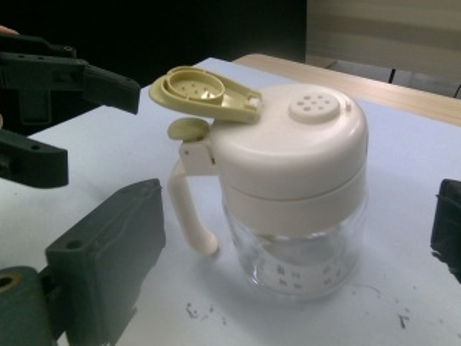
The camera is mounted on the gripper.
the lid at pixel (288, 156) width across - 0.072 meters
